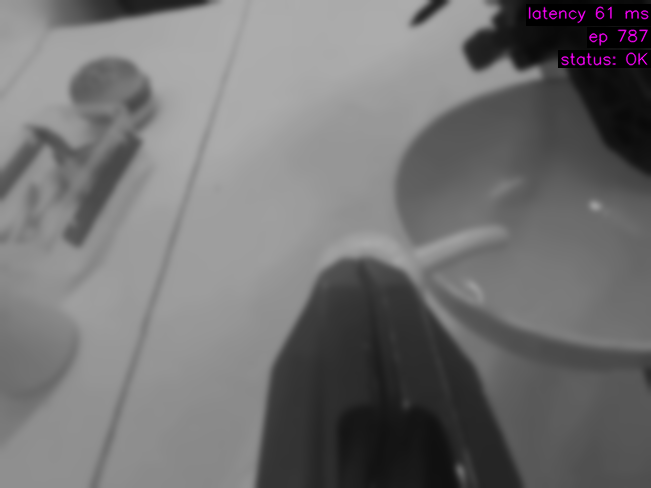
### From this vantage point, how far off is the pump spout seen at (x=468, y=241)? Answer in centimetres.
Approx. 12.1 centimeters

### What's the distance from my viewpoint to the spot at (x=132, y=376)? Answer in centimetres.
Approx. 34.9 centimeters

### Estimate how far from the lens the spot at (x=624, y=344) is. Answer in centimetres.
Approx. 10.8 centimeters

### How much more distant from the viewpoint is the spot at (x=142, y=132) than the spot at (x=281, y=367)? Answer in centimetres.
Approx. 49.1 centimeters

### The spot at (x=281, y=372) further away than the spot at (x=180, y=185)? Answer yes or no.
No

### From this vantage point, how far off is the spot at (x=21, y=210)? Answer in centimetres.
Approx. 45.5 centimeters

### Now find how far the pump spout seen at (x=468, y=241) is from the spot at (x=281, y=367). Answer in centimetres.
Approx. 7.6 centimeters

